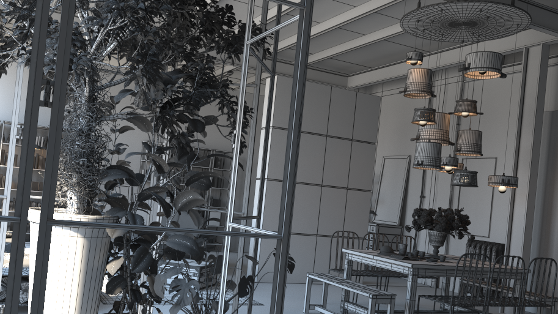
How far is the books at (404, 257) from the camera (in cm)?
602.0
